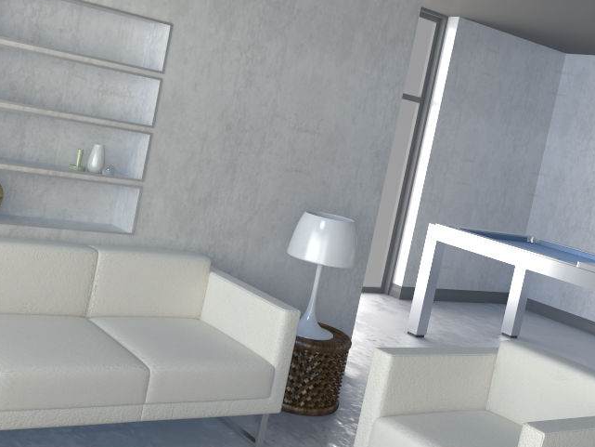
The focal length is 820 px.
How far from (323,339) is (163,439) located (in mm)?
989

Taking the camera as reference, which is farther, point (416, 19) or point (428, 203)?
point (428, 203)

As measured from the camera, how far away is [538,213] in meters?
8.11

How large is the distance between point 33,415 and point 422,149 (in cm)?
505

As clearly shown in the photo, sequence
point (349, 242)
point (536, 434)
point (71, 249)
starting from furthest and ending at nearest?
point (349, 242) > point (71, 249) > point (536, 434)

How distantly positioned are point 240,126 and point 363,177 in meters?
0.87

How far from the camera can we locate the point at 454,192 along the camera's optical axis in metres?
7.47

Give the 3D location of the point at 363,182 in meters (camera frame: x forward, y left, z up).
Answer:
(4.57, -0.36, 0.23)

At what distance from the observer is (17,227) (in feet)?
11.3

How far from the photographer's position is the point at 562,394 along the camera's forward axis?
10.2 feet

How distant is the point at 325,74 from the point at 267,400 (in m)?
1.74

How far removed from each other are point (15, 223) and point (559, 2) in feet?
13.2

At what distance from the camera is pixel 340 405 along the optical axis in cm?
419

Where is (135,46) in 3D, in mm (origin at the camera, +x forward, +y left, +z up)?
(3820, 762, 836)

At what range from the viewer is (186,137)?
385 centimetres

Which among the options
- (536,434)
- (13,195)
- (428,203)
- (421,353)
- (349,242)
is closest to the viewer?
(536,434)

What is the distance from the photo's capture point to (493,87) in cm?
748

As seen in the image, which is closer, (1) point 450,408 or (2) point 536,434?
(2) point 536,434

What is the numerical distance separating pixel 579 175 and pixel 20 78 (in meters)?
5.75

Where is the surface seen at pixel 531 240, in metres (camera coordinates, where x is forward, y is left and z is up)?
(6.59, -1.84, -0.13)

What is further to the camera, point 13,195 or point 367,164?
point 367,164

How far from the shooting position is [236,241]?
13.6 feet

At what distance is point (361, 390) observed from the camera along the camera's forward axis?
14.8ft
